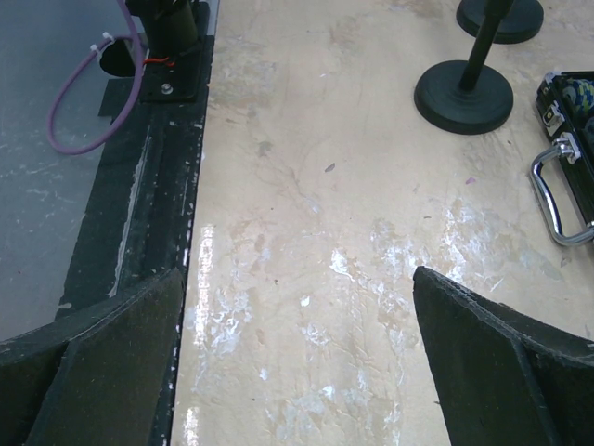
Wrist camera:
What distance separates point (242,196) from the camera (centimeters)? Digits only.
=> 41.7
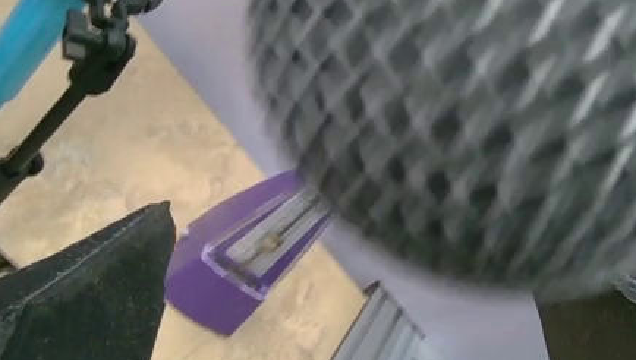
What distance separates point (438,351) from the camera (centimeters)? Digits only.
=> 86.7
